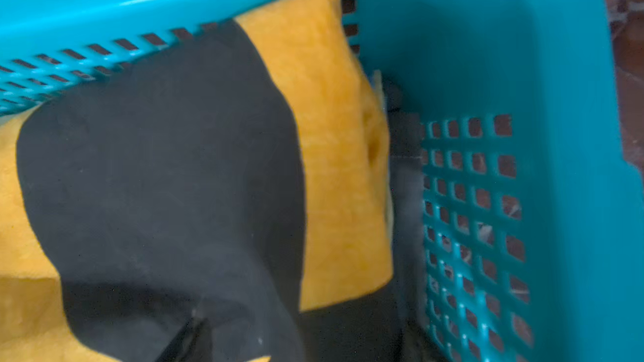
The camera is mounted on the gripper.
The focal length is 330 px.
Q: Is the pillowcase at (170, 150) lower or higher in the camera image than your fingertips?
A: Higher
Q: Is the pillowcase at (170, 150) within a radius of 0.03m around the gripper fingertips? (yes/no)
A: No
